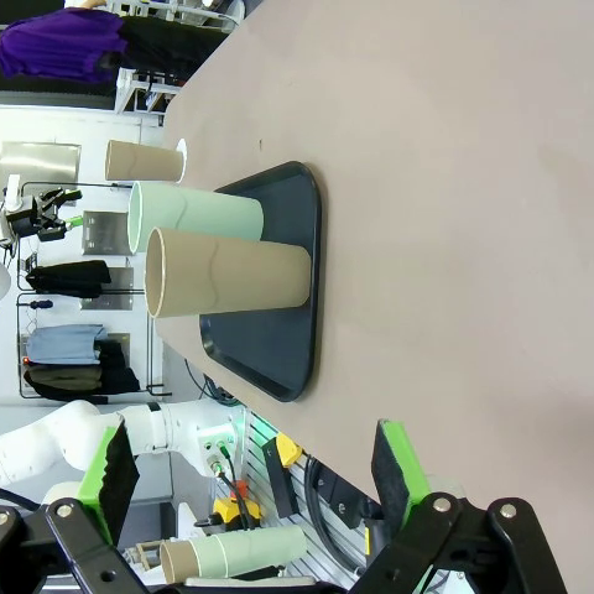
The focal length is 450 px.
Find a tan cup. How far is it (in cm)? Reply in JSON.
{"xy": [230, 276], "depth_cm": 40.8}
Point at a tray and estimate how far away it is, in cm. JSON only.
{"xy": [279, 353], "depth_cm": 51.8}
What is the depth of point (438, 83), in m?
0.288
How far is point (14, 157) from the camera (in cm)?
367.2
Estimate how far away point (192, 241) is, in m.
0.396
